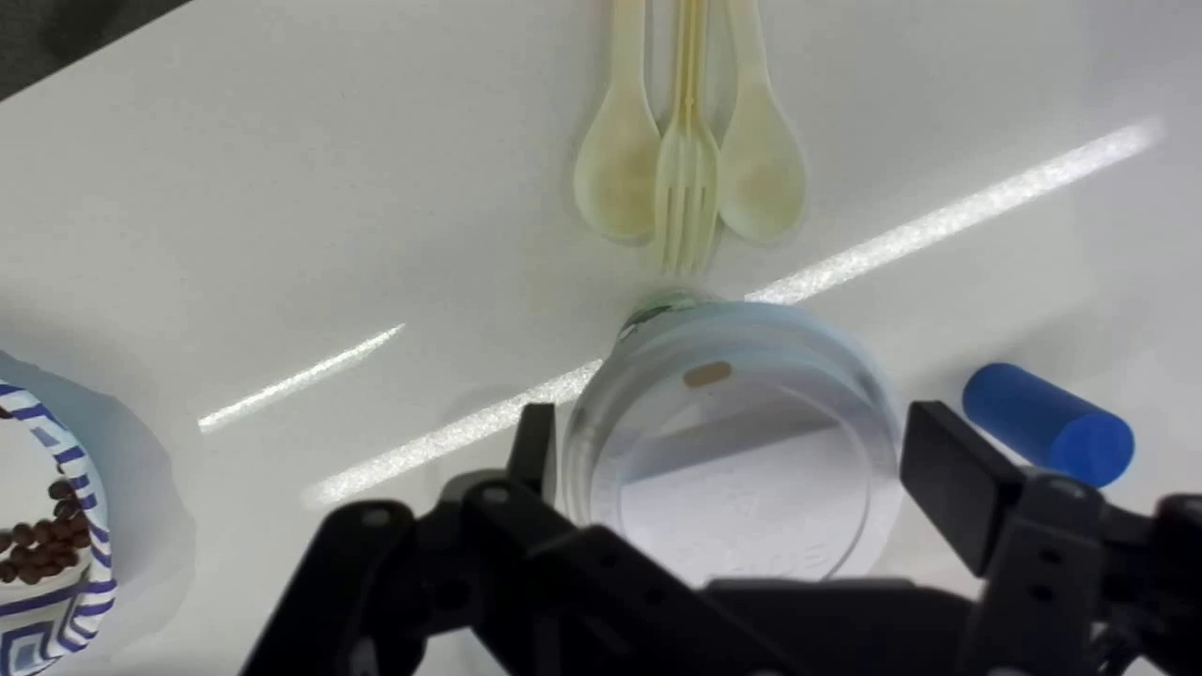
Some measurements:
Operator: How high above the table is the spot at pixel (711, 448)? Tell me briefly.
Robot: Measured up from the table, the spot at pixel (711, 448) is at 129 mm.
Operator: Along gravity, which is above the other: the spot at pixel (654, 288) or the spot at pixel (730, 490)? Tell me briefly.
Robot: The one that's higher is the spot at pixel (730, 490).
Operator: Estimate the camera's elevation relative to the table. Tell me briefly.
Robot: The camera is 277 mm above the table.
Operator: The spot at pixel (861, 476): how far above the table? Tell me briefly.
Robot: Measured up from the table, the spot at pixel (861, 476) is at 128 mm.
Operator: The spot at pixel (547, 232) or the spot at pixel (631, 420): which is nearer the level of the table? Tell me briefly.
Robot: The one that's lower is the spot at pixel (547, 232).
